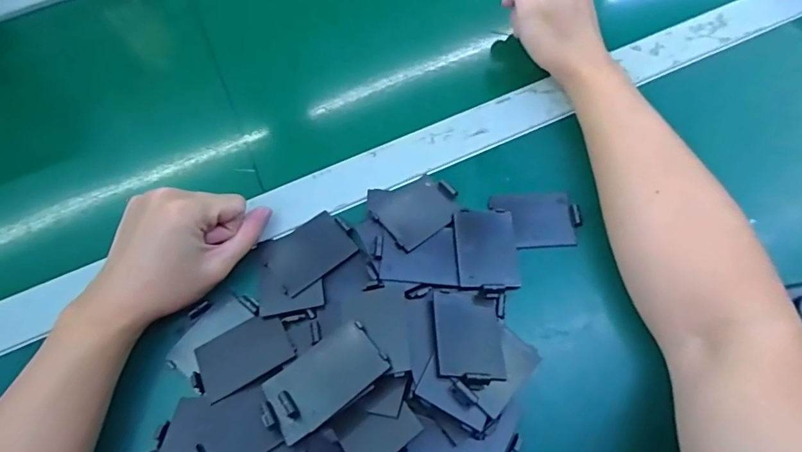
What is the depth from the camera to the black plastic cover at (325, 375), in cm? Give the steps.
Edge pixels: (275, 416), (373, 344)
True size across the view ≈ 7.6 cm
Size in pixels = √((373 − 275)² + (416 − 344)²) = 122 px
Focal length ≈ 480 px
Depth = focal length × true size / size in pixels = 480 × 7.6 / 122 = 29.9 cm
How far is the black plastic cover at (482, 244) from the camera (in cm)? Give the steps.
Edge pixels: (487, 211), (487, 287)
True size across the view ≈ 5.6 cm
Size in pixels = 287 − 211 = 76 px
Depth = focal length × true size / size in pixels = 480 × 5.6 / 76 = 35.4 cm
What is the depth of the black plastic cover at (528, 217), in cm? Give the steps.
Edge pixels: (489, 209), (575, 205)
True size across the view ≈ 6.5 cm
Size in pixels = √((575 − 489)² + (209 − 205)²) = 86 px
Depth = focal length × true size / size in pixels = 480 × 6.5 / 86 = 36.3 cm
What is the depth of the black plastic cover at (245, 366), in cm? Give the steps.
Edge pixels: (201, 379), (286, 332)
True size across the view ≈ 6.6 cm
Size in pixels = √((286 − 201)² + (379 − 332)²) = 97 px
Depth = focal length × true size / size in pixels = 480 × 6.6 / 97 = 32.7 cm
